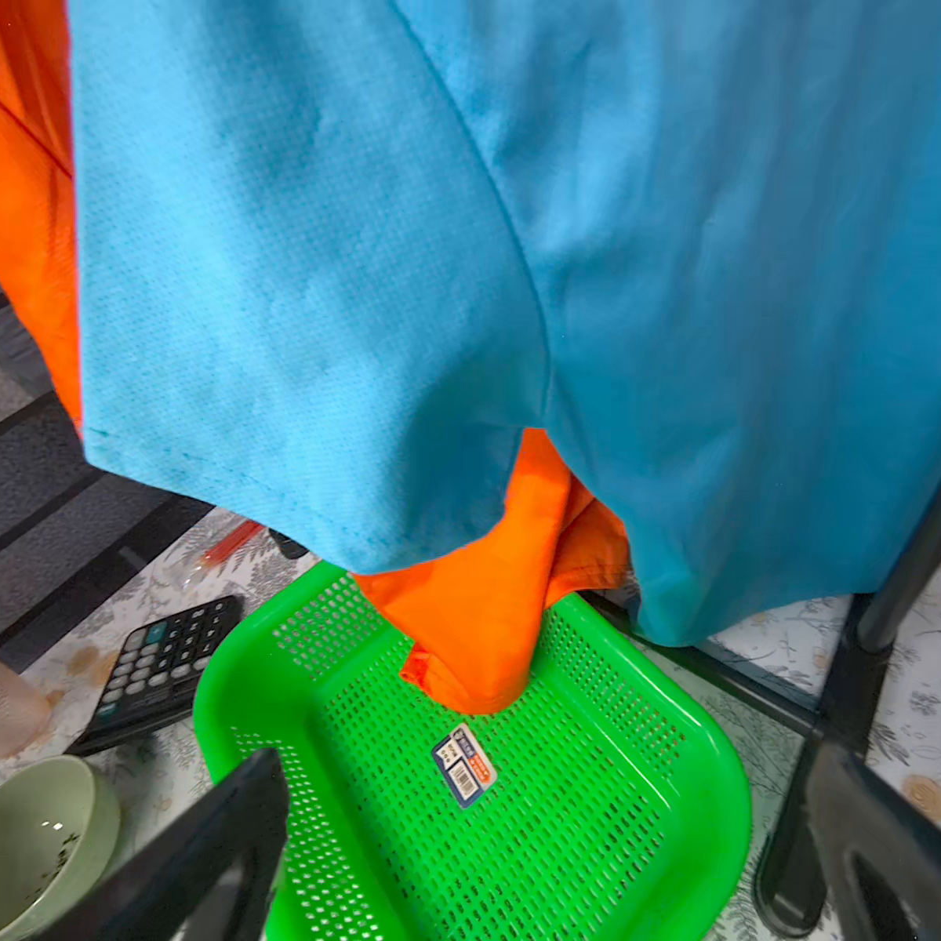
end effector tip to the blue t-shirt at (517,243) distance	11.1 centimetres
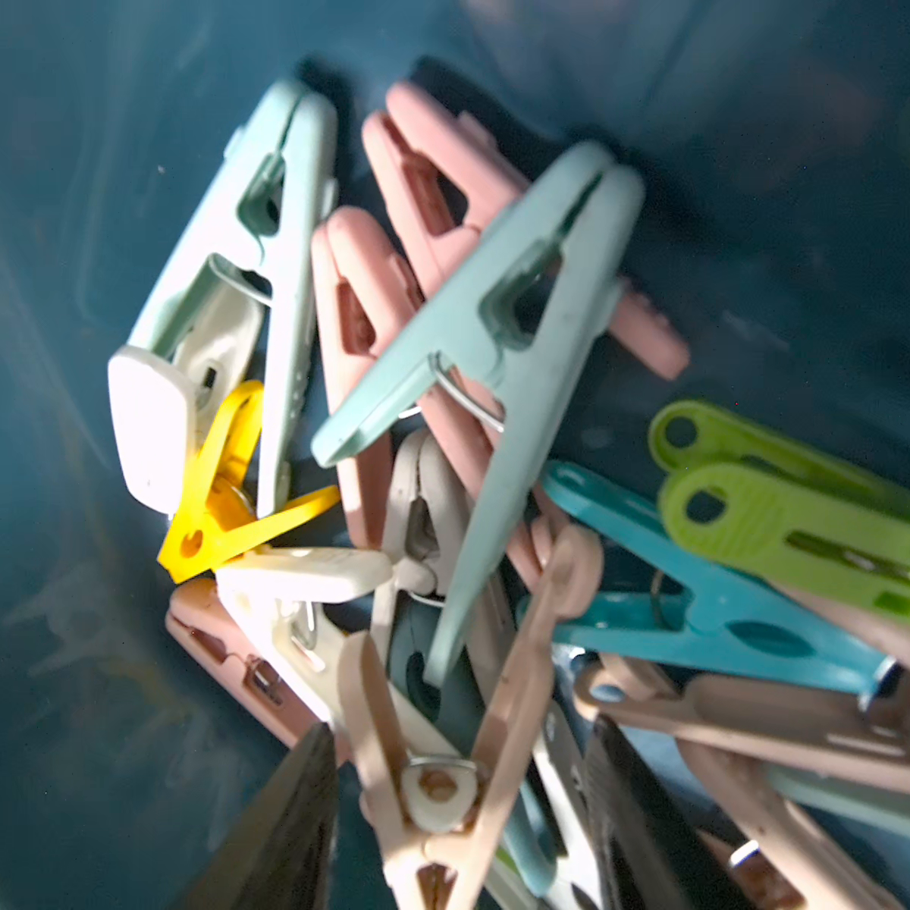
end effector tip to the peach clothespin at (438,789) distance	0.8 centimetres
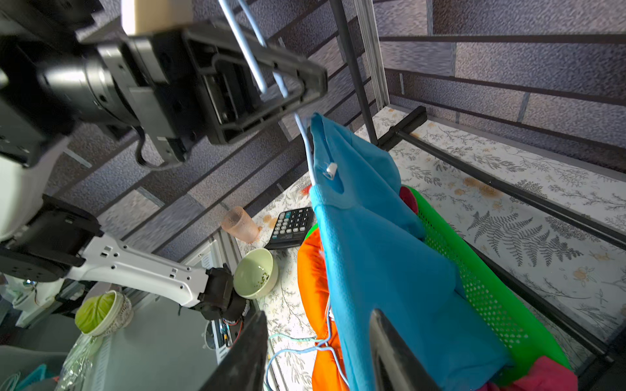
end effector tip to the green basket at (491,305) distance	34.8 centimetres
